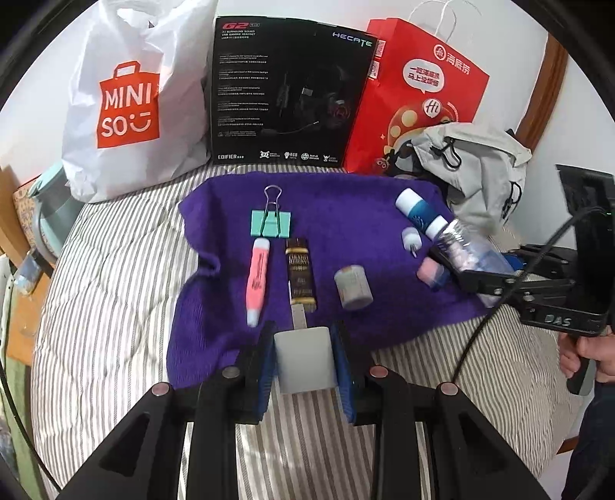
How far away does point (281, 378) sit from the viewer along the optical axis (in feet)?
0.315

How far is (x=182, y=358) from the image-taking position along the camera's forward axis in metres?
0.127

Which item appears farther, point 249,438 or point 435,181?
point 435,181

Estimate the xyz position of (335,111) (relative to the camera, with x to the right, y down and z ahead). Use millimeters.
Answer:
(46, -223, 285)

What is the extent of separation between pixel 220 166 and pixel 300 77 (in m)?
0.181

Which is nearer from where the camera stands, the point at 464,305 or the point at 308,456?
the point at 308,456

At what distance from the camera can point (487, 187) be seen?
0.869 feet

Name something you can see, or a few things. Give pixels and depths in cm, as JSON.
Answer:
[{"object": "white roll", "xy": [353, 287], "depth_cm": 19.8}, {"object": "white block", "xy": [304, 358], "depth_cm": 9.8}]

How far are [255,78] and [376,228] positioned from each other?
25.4cm

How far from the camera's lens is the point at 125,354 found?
6.09 inches

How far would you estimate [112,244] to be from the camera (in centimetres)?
21.6

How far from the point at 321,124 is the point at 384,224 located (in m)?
0.173

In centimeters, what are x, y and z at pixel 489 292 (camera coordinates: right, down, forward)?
(14.6, 2.0, 14.2)

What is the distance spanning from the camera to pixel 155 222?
0.808 ft

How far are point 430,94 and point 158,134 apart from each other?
0.375 meters

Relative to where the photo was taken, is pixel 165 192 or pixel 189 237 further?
pixel 165 192

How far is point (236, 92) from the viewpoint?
0.239 meters

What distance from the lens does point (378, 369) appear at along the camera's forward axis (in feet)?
0.257
